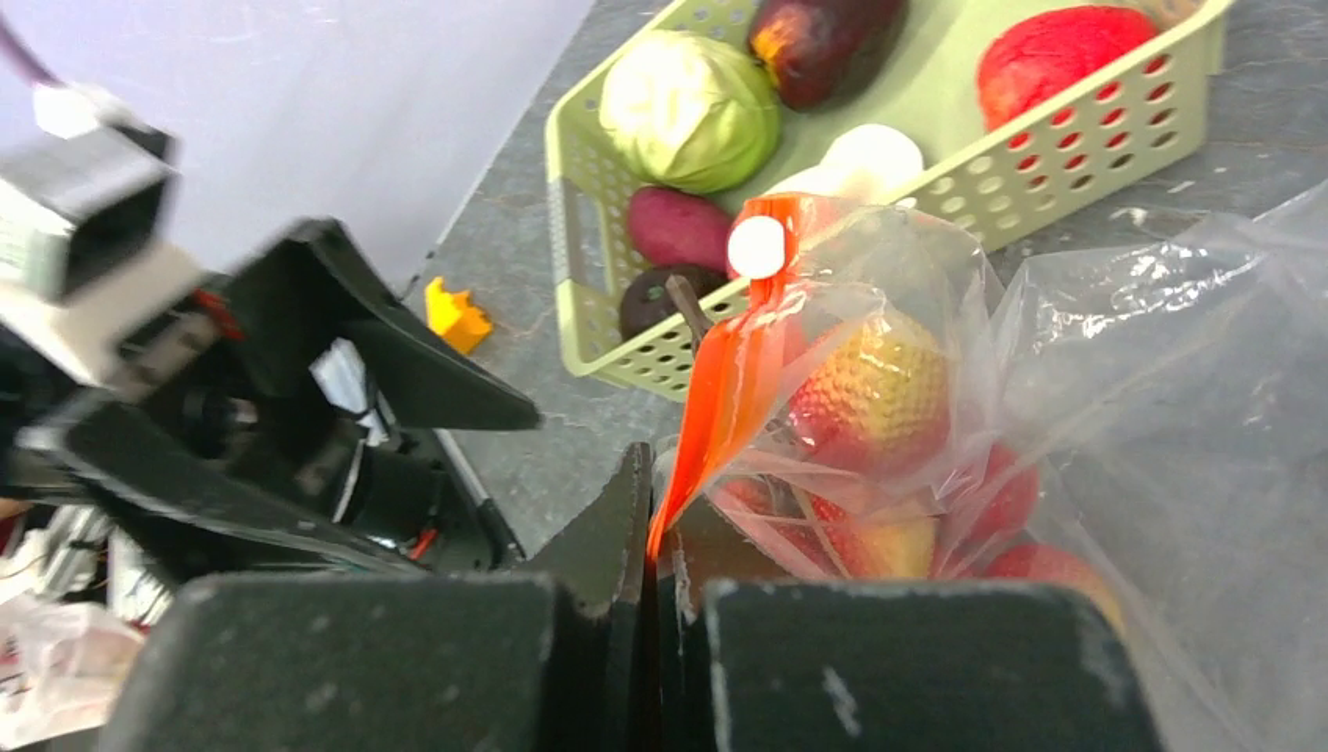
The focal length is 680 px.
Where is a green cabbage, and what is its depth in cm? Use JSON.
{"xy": [689, 105], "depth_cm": 34.6}
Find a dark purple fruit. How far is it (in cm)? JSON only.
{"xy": [647, 306], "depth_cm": 35.2}
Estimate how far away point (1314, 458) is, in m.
0.223
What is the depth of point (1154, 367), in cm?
25.8
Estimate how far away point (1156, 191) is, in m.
0.276
